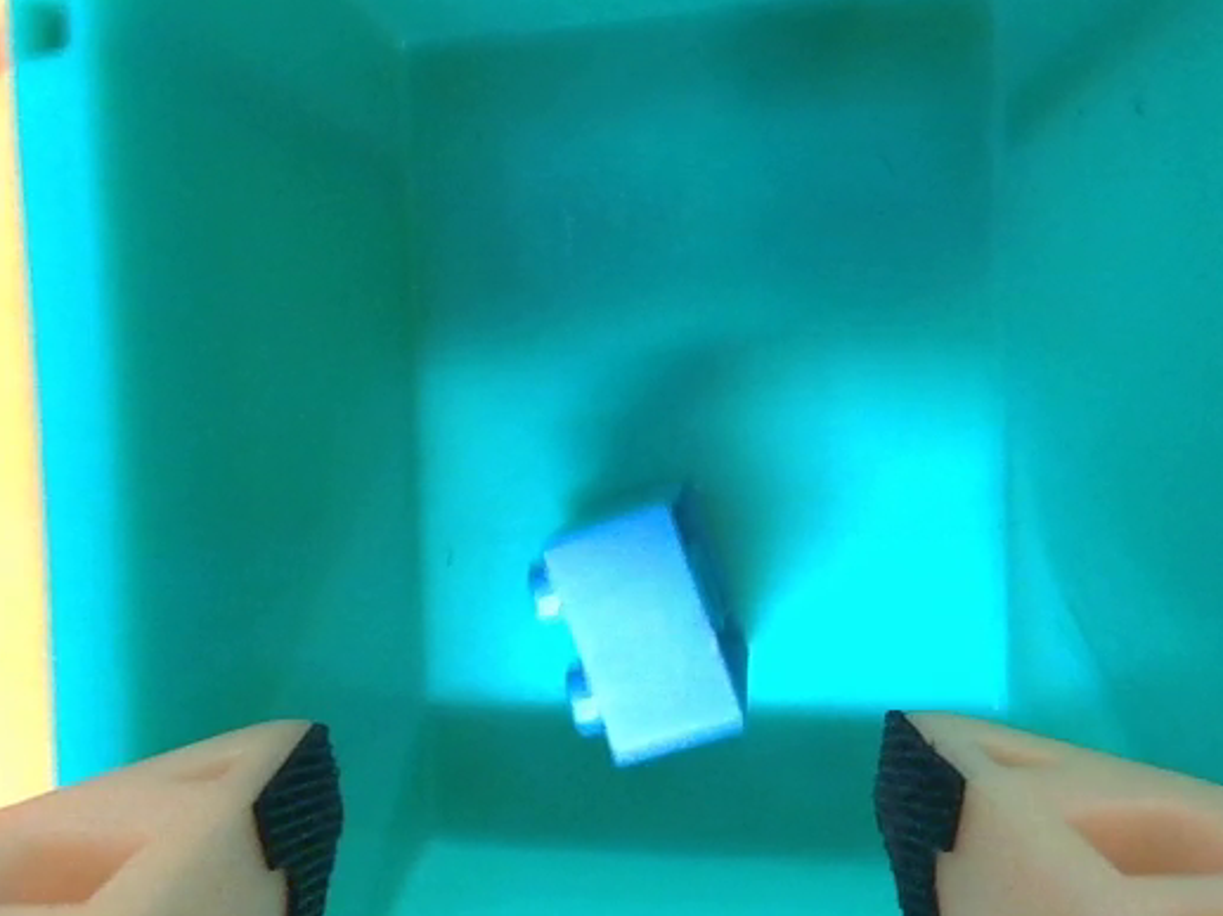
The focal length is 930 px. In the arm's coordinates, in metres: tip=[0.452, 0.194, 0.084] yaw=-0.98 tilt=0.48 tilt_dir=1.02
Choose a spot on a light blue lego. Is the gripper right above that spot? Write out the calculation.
Light blue lego: at (639, 633)
Where the gripper would land: (657, 667)
Gap right in the image ~ -0.002 m
Gap up in the image ~ 0.005 m
Image right, in the arm's axes = (cos(yaw), sin(yaw)) = (cos(-0.98), sin(-0.98)) = (0.557, -0.830)
Image up, in the arm's axes = (-sin(yaw), cos(yaw)) = (0.830, 0.557)
Move = gap right * image right + gap up * image up = -0.002 * (0.557, -0.830) + 0.005 * (0.830, 0.557) = (0.003, 0.004) m
New position = tip + move = (0.452, 0.194) + (0.003, 0.004) = (0.455, 0.198) m
Length of the move = sqrt(0.003**2 + 0.004**2) = 0.005 m
Lined up (within 0.02 m)? 0.005 < 0.02, so yes
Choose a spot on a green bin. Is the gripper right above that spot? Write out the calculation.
Green bin: at (214, 431)
Where the gripper would land: (657, 667)
Gap right in the image ~ -0.046 m
Gap up in the image ~ 0.033 m
Image right, in the arm's axes = (cos(yaw), sin(yaw)) = (cos(-0.98), sin(-0.98)) = (0.557, -0.830)
Image up, in the arm's axes = (-sin(yaw), cos(yaw)) = (0.830, 0.557)
Move = gap right * image right + gap up * image up = -0.046 * (0.557, -0.830) + 0.033 * (0.830, 0.557) = (0.002, 0.057) m
New position = tip + move = (0.452, 0.194) + (0.002, 0.057) = (0.454, 0.251) m
Length of the move = sqrt(0.002**2 + 0.057**2) = 0.057 m
Lined up (within 0.02 m)? 0.057 >= 0.02, so no
